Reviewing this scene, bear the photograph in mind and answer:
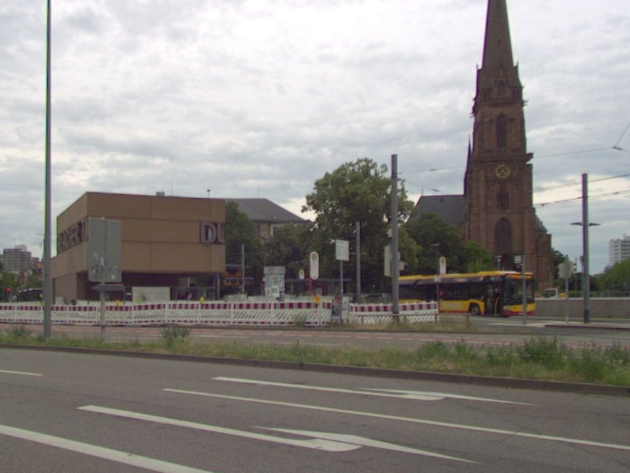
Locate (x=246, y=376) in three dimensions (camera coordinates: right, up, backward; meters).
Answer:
(-1.16, -2.27, -10.88)

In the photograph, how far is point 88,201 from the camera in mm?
38799

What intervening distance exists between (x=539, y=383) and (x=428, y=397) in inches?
68.7

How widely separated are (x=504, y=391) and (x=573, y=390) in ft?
2.78

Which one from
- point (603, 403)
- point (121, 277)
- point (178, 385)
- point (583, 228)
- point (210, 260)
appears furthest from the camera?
point (210, 260)

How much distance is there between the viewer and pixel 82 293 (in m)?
41.4

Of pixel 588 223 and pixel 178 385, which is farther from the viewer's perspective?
pixel 588 223

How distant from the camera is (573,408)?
8.04m

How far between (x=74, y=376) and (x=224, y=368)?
9.01 ft

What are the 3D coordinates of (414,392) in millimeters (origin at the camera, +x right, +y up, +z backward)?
(1348, -2106, -9354)

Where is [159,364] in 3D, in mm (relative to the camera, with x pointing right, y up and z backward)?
(-3117, -2475, -12881)

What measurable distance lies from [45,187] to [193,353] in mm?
7480

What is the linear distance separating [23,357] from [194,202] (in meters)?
28.1

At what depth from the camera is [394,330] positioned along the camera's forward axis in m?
26.8

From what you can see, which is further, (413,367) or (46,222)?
(46,222)

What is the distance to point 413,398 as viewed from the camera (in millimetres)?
8764

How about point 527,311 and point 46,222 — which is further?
point 527,311

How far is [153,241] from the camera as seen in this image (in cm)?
4063

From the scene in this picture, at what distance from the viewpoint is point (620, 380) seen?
934 centimetres

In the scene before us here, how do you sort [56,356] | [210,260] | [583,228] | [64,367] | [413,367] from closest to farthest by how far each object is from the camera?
[413,367], [64,367], [56,356], [583,228], [210,260]

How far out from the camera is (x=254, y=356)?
1334 cm

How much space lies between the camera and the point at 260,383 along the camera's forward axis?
33.1 feet

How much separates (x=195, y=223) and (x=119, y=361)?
2904 cm
